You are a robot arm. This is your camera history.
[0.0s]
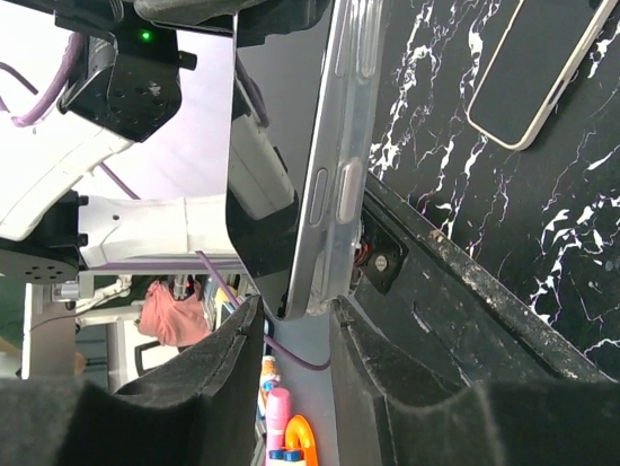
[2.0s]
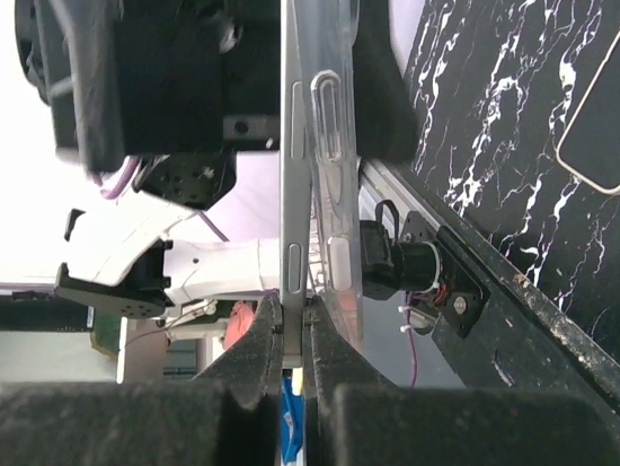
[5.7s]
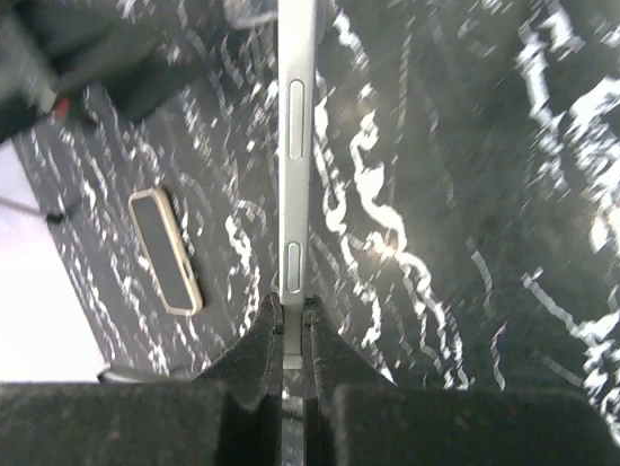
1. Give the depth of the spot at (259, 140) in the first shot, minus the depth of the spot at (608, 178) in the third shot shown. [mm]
-74
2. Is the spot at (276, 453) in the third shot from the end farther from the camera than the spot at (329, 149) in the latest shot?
yes
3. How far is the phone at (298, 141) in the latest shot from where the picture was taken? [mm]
102
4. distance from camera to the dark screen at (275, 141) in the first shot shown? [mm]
138
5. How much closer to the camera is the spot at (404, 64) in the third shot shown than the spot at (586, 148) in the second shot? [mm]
89
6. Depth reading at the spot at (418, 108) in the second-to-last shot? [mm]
644
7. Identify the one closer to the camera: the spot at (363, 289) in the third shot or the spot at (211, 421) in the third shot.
spot at (211, 421) in the third shot
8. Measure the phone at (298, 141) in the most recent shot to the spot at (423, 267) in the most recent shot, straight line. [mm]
227
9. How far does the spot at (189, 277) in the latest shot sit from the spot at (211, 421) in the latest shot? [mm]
490
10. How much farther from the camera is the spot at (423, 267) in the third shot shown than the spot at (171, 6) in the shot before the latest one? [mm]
148
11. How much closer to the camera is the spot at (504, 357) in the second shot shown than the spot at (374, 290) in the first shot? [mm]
116
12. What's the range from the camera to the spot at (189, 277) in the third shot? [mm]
503
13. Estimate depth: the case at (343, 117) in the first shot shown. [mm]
112
